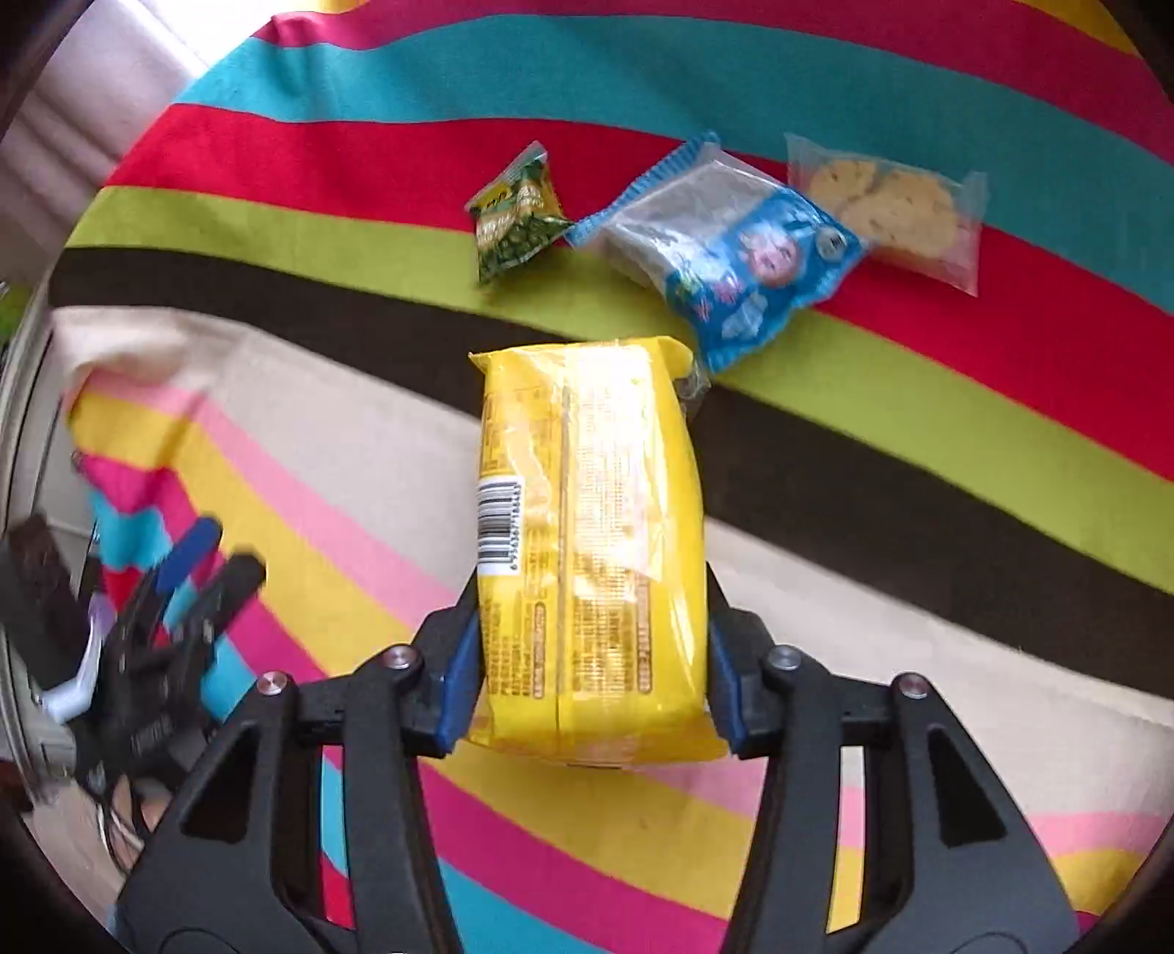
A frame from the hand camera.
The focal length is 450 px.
[INFO] true width of the yellow packet (meters): 0.050
[INFO] the yellow packet depth (meters): 0.093
[INFO] the striped cloth depth estimate (meters): 0.120
